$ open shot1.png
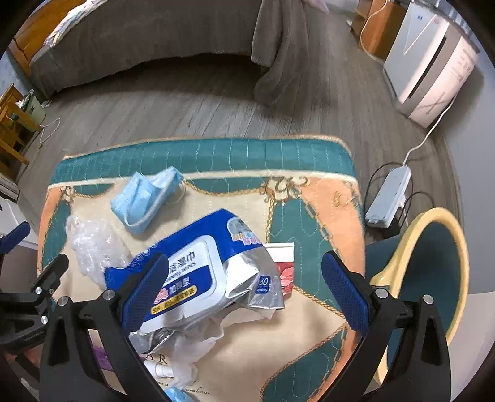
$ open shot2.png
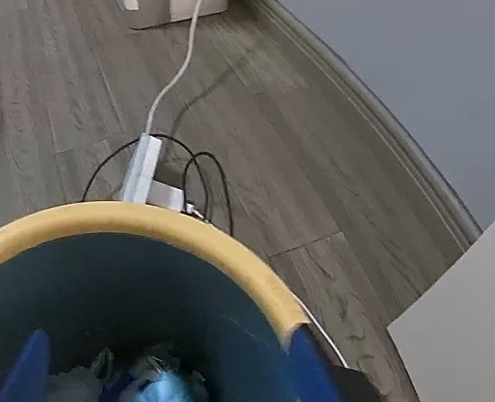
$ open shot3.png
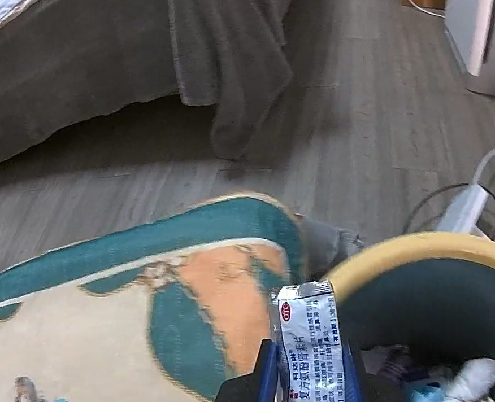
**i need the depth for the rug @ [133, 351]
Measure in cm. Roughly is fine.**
29 cm.

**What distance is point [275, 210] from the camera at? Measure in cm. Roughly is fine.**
36 cm.

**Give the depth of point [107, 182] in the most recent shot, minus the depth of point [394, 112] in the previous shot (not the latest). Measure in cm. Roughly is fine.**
22 cm.

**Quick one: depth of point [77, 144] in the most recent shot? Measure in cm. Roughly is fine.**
101 cm.

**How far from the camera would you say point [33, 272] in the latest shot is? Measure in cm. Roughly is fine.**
38 cm.

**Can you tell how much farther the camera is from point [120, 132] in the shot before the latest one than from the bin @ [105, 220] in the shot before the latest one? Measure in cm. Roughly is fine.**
41 cm.

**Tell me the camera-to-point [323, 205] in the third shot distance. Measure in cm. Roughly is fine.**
62 cm.

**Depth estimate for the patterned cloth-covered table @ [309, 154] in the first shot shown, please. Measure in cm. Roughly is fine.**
21 cm.

